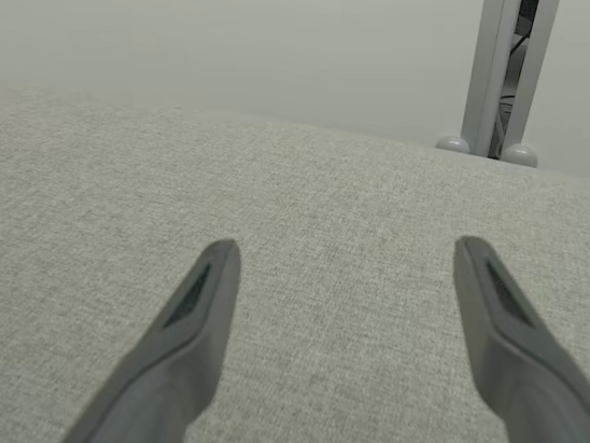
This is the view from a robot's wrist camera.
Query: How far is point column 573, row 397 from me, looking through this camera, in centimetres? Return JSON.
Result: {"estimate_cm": 7.1}
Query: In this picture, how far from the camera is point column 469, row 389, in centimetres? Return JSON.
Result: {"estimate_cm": 16.0}
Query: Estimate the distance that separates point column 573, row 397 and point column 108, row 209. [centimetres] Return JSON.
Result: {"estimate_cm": 20.4}
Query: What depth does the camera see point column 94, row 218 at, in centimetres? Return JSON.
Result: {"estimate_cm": 23.1}
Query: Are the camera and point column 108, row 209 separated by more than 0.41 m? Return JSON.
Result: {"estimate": false}
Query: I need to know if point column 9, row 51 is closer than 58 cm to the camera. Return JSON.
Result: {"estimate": false}
